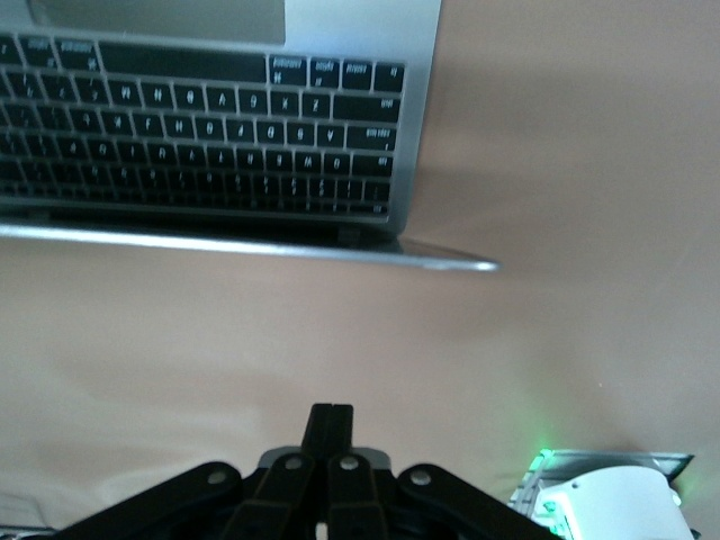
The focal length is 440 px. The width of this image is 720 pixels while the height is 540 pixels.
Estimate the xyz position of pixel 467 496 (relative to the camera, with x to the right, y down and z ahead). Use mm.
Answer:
(25, 53, 102)

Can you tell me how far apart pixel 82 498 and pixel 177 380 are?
0.29 m

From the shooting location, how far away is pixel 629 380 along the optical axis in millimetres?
445

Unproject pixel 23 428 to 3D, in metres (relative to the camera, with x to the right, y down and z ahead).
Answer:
(-0.365, 0.168, 0.464)

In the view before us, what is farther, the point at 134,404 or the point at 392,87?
the point at 134,404

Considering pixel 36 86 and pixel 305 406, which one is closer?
pixel 36 86

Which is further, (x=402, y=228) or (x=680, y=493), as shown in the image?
(x=680, y=493)

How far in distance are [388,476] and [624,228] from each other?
1.003 ft

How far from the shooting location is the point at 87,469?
51.6 centimetres

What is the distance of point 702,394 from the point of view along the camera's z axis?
462mm

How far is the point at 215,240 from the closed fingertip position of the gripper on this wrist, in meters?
0.16

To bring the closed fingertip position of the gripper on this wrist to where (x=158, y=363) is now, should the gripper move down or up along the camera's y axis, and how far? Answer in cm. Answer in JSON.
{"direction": "down", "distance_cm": 2.7}

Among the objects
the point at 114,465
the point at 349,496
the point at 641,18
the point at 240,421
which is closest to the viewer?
the point at 349,496

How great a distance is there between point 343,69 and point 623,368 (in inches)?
15.40

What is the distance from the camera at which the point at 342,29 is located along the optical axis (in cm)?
24.2

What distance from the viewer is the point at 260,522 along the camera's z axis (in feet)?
0.29

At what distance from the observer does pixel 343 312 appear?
0.38 meters

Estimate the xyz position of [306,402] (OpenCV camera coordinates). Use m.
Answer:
(-0.058, 0.134, 0.448)

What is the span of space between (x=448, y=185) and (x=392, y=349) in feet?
0.56

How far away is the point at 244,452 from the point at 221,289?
242 millimetres

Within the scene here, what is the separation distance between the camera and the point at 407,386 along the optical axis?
43.8 centimetres

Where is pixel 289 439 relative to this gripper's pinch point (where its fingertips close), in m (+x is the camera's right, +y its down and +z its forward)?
(-0.071, 0.128, 0.323)

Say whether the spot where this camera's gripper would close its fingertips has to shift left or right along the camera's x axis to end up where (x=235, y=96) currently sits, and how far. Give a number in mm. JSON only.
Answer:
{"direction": "left", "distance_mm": 66}

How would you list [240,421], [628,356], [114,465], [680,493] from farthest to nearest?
[680,493] → [114,465] → [240,421] → [628,356]

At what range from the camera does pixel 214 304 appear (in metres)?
0.37

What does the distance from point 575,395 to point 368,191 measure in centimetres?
32.7

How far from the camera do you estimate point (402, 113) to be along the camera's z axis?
0.890 ft
